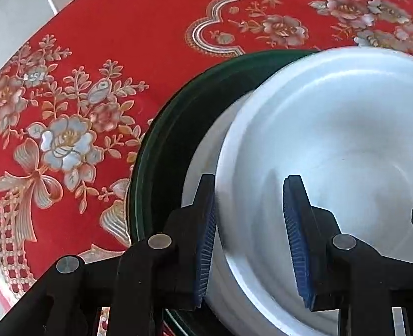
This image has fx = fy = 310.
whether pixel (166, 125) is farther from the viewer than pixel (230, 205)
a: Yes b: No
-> a: Yes
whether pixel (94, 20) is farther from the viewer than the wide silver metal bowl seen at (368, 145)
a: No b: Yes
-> b: Yes
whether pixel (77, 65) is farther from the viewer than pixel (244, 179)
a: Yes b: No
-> a: Yes
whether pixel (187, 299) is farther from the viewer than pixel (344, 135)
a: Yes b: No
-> b: No
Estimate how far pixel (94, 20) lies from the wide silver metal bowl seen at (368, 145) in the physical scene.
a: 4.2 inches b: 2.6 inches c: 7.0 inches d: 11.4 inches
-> d: 11.4 inches
